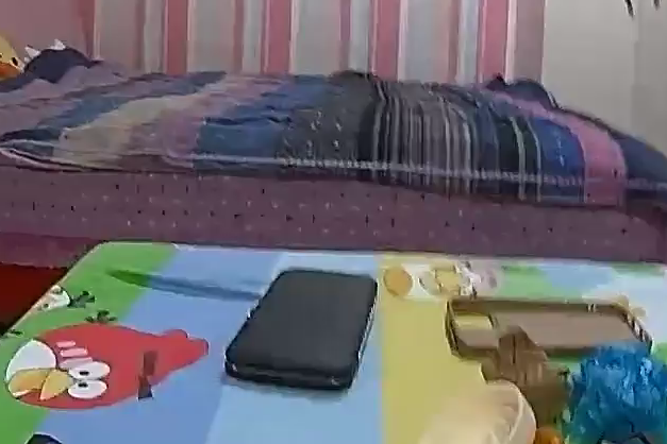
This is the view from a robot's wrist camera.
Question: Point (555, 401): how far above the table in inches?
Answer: 0.6 inches

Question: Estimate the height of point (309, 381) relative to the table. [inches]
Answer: 0.0 inches

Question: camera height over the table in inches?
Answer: 8.2 inches

